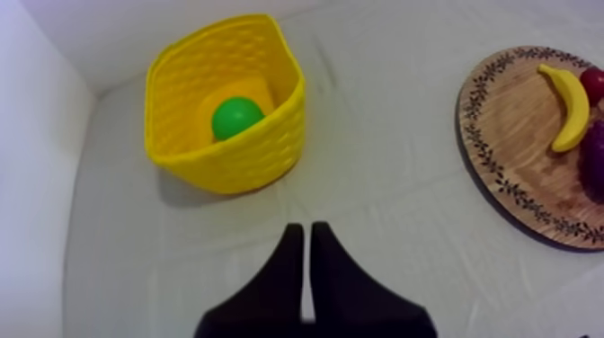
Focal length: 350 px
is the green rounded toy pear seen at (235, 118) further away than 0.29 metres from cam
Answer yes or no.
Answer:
yes
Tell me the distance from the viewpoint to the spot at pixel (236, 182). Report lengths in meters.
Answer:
The camera is 0.403 metres from the spot at pixel (236, 182).
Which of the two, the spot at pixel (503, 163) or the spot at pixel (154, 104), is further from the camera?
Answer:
The spot at pixel (154, 104) sits farther back.
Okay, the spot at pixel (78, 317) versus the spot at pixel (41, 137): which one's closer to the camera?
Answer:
Pretty sure it's the spot at pixel (78, 317).
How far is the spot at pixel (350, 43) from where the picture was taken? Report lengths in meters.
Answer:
That's 0.543 metres.
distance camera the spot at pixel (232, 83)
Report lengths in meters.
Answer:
Roughly 0.530 metres from the viewpoint.
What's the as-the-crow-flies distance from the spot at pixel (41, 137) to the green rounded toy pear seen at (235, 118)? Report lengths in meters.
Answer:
Somewhere around 0.382 metres.
